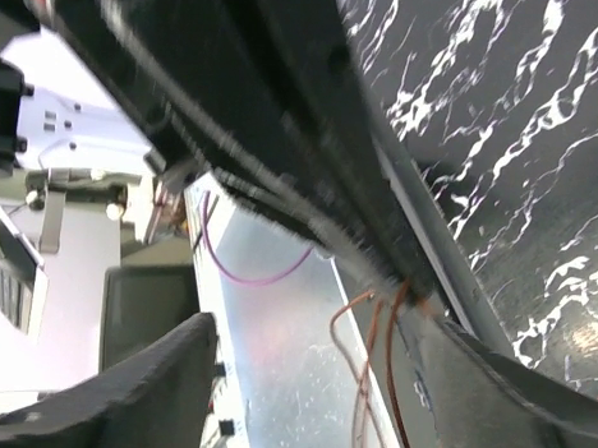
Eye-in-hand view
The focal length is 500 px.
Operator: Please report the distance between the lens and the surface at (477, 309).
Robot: Maybe 40.6 cm.
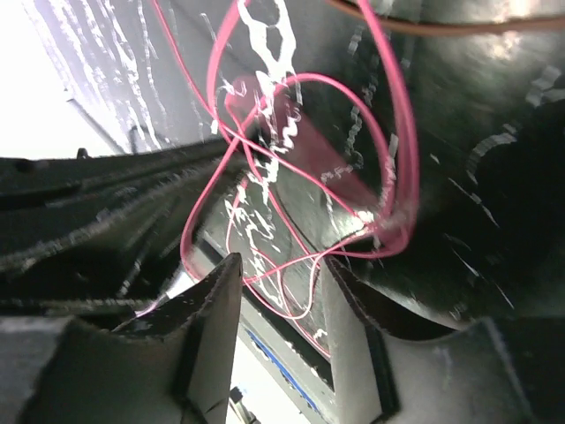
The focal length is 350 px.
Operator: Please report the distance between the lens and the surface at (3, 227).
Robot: Maybe 10.6 cm.
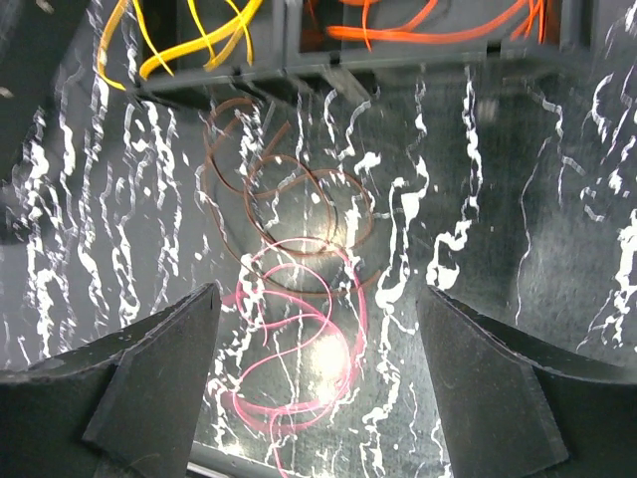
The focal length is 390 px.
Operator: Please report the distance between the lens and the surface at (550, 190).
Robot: Maybe 26.7 cm.
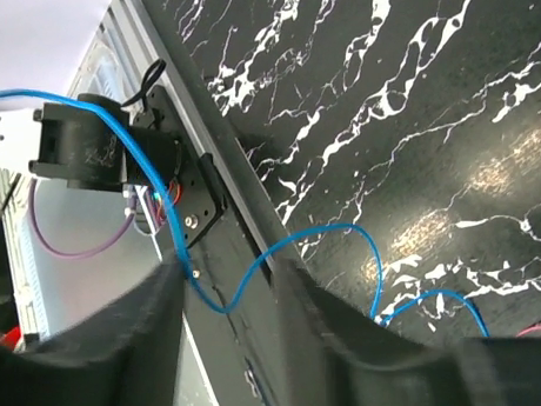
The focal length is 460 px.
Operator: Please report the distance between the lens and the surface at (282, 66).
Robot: Maybe 41.7 cm.
